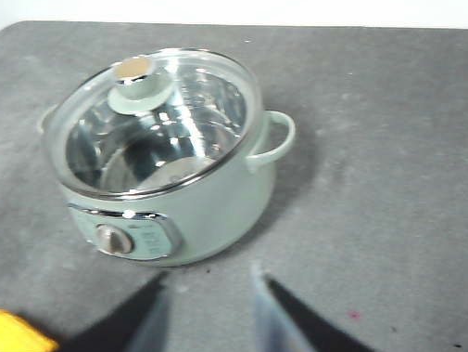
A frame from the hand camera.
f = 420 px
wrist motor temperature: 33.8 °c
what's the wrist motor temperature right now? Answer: the wrist motor is at 33.8 °c.
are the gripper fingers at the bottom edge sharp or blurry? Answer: they're blurry
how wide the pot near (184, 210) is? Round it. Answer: It's about 24 cm across.
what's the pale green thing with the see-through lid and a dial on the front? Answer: it looks like a small electric cooking pot.
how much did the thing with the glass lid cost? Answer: can't tell from the photo
